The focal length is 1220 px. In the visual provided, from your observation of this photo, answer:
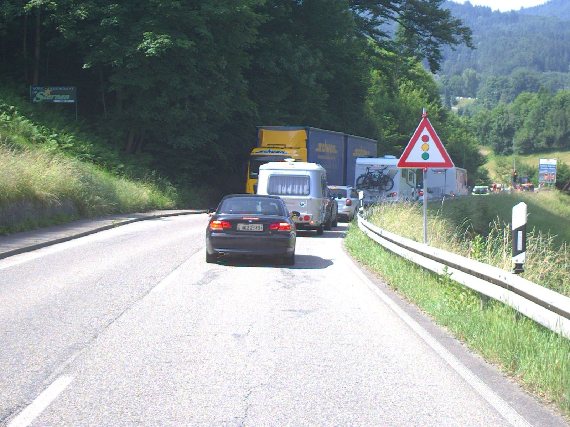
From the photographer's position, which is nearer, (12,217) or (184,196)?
(12,217)

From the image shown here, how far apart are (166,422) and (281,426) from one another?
77cm

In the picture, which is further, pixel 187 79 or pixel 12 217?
pixel 187 79

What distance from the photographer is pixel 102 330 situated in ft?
42.1

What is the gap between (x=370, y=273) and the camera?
22538 millimetres

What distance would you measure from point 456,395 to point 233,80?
47.7 metres

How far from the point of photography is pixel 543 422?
26.5 feet

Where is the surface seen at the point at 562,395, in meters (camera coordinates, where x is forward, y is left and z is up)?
(8.52, -1.94, -1.26)

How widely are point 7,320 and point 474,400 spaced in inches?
253

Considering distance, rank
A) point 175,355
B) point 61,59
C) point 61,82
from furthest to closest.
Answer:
point 61,59 > point 61,82 > point 175,355

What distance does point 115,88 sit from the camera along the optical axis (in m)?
56.5

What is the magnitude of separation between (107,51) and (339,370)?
148 feet

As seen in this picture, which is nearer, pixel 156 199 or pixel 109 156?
pixel 156 199

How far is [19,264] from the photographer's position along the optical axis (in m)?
22.5

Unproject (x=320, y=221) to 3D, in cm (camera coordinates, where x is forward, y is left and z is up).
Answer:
(3566, -105, -22)

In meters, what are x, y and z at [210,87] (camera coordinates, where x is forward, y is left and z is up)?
(54.75, 3.37, 5.62)

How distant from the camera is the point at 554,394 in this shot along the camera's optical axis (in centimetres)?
869

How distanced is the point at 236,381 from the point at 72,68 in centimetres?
5474

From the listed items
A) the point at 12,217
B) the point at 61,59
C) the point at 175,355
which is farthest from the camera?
the point at 61,59

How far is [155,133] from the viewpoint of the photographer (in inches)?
2245

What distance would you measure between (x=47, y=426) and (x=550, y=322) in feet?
14.0

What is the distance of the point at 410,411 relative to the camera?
8431mm

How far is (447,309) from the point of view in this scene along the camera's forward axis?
13906 millimetres
